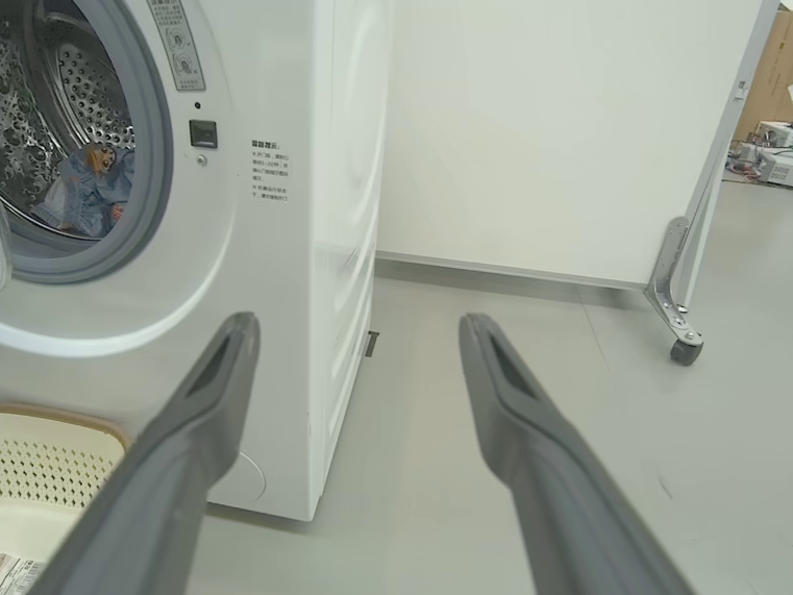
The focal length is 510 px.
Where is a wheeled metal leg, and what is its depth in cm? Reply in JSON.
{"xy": [685, 351], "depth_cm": 93.3}
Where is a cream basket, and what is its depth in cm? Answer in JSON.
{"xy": [27, 457], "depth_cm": 59.2}
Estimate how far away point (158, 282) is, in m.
0.474
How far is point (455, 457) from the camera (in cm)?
73.5
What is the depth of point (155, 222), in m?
0.443
